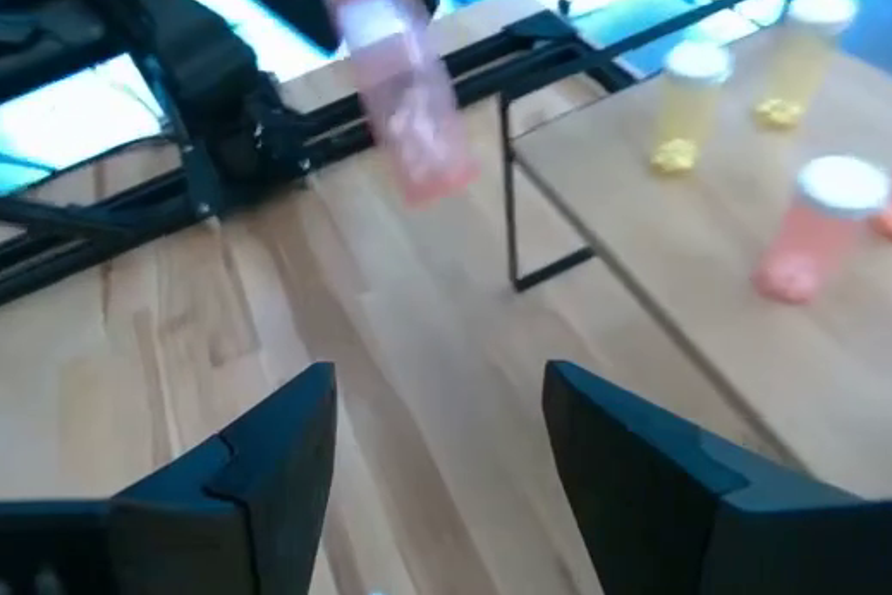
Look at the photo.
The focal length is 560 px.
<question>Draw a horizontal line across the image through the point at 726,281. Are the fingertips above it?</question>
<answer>no</answer>
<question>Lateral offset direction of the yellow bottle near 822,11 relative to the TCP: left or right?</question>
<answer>right</answer>
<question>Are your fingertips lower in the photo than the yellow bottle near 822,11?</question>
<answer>yes</answer>
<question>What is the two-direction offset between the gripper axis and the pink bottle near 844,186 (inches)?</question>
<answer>5.9 inches to the right, then 0.8 inches up</answer>
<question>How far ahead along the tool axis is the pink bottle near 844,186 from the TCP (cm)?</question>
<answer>about 10.1 centimetres</answer>
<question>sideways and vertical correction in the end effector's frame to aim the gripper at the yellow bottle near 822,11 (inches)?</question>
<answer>7.3 inches to the right, then 3.4 inches up</answer>
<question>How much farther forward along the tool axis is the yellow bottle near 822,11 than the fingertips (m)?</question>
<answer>about 0.186 metres</answer>
